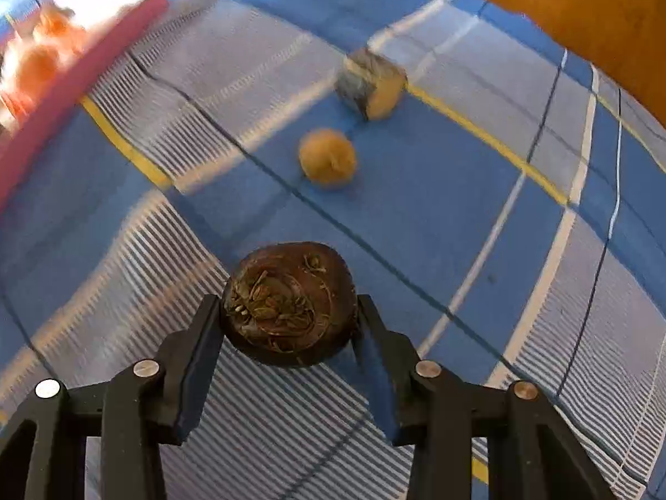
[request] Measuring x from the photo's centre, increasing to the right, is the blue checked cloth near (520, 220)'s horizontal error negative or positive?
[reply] Positive
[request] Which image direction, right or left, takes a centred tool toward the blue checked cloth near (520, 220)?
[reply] Right
